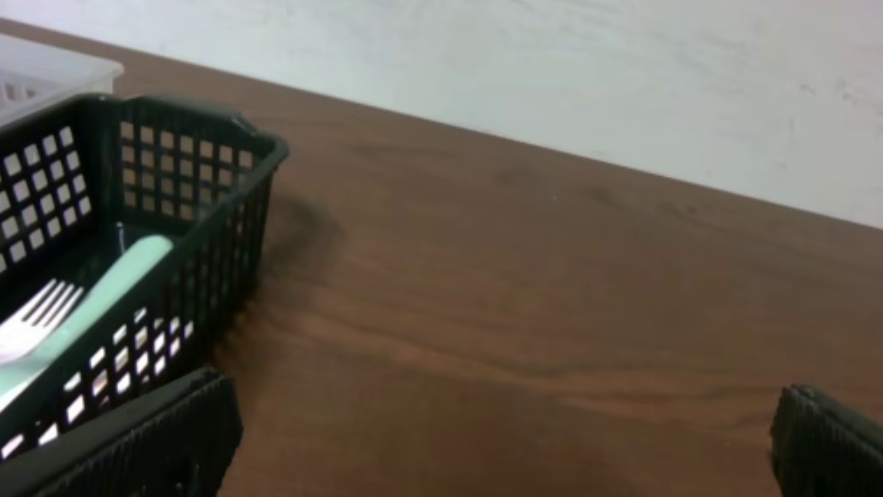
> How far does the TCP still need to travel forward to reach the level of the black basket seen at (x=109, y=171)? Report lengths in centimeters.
~24.4 cm
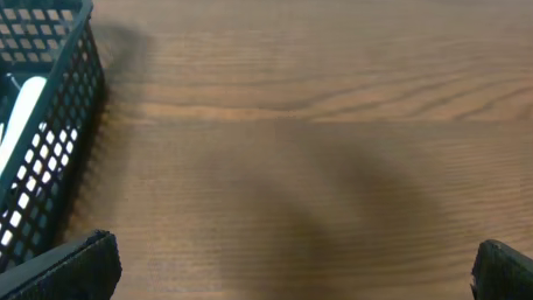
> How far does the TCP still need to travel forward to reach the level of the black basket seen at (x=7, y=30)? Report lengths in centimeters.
~26.7 cm
